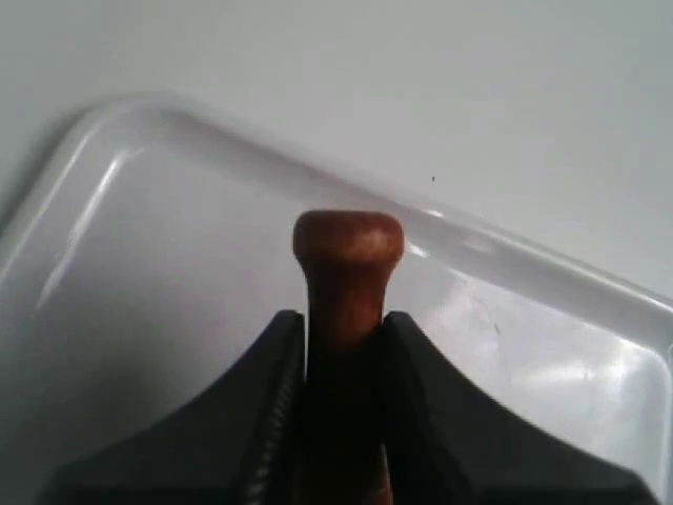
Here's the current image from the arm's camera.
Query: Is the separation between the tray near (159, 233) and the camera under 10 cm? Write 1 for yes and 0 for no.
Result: 0
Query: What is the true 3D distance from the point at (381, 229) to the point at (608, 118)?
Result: 19.5 cm
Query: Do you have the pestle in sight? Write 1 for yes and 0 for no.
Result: 1
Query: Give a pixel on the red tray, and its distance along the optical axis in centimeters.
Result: I can't find the red tray in this picture.
